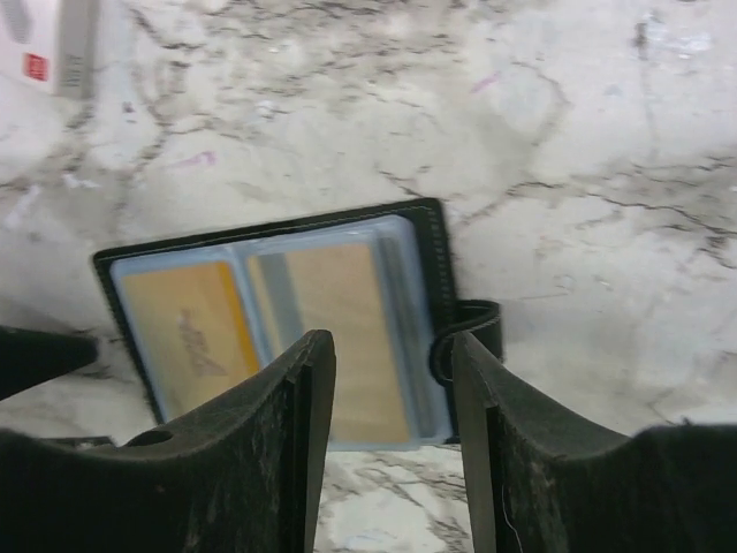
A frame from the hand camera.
I'm wondering how far the spot at <53, 385> is from the spot at <637, 250>. (Unit: cm) A rough figure will do. Answer: 29 centimeters
distance from camera to the spot at <458, 221>, in cm? A rough figure will do. Answer: 18 centimeters
What depth does the camera see the spot at <12, 180> at, in cm? A rough figure will do. Answer: 24 centimeters
what is distance of the spot at <637, 250> to the camera
(Unit: cm) A rough figure will do. Answer: 17 centimeters
is the spot at <317, 52> behind the spot at <53, 385> depth-wise
True or false? Answer: false
What's the camera depth reading for the spot at <669, 214>, in cm? A rough figure will do. Answer: 16 centimeters
For this image, determine the depth of the spot at <673, 380>. (Unit: cm) A rough figure will do. Answer: 18 centimeters
